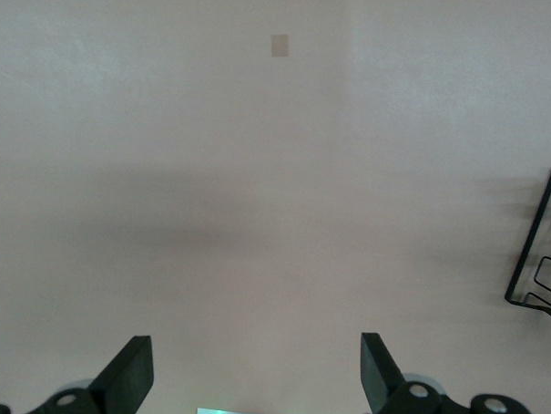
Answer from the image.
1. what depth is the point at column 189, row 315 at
61.5 cm
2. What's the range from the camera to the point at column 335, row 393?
63.3 cm
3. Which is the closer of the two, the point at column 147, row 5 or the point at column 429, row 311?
the point at column 147, row 5
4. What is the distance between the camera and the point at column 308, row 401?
64.0 cm
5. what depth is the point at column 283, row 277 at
58.8 cm
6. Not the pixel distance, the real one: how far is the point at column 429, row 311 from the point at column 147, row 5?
64.4 cm
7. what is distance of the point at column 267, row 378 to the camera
63.5 cm
